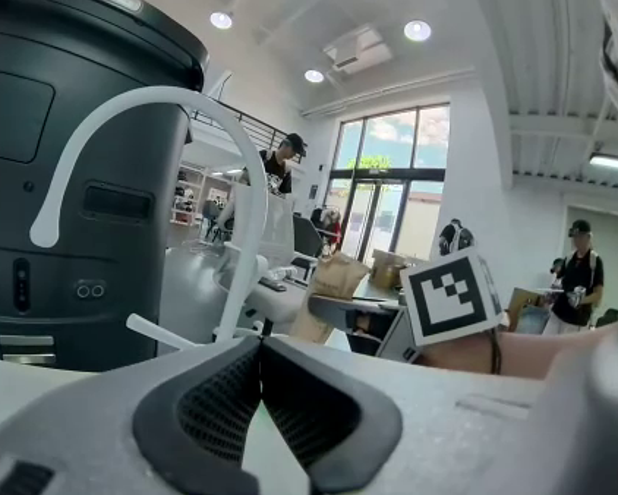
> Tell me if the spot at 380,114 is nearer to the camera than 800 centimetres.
yes
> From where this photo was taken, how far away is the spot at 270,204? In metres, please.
approx. 1.223 metres
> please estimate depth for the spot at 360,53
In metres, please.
approx. 4.049 metres
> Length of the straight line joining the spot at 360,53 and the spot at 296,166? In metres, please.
approx. 3.552 metres
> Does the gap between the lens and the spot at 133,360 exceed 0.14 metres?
yes
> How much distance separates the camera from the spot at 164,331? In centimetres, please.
approx. 14.5 centimetres
